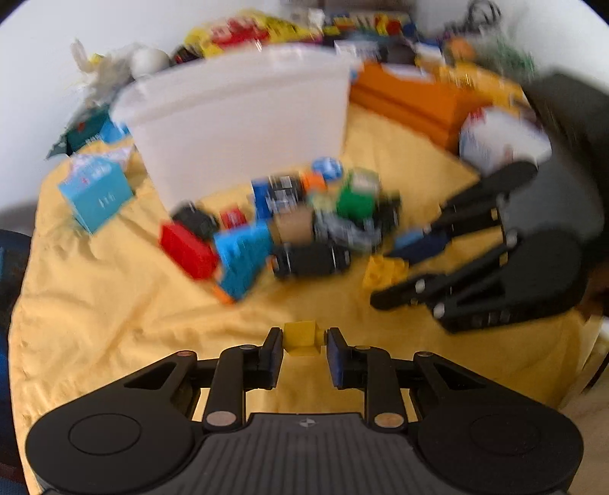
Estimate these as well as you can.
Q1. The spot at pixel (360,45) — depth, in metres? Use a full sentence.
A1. Along the camera's viewing axis, the spot at pixel (360,45) is 0.407 m out.

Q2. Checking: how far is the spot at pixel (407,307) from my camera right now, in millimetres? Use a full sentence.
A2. The spot at pixel (407,307) has a depth from the camera of 214 mm.

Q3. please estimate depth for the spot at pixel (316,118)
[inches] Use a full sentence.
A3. The camera is separated from the spot at pixel (316,118) by 11.6 in.

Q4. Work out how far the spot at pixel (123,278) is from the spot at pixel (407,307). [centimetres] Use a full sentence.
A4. As the crow flies, the spot at pixel (123,278) to the spot at pixel (407,307) is 25.9 cm.

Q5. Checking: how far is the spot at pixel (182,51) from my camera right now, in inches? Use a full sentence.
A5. The distance between the lens and the spot at pixel (182,51) is 18.8 in.

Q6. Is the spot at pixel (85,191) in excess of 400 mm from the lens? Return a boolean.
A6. False

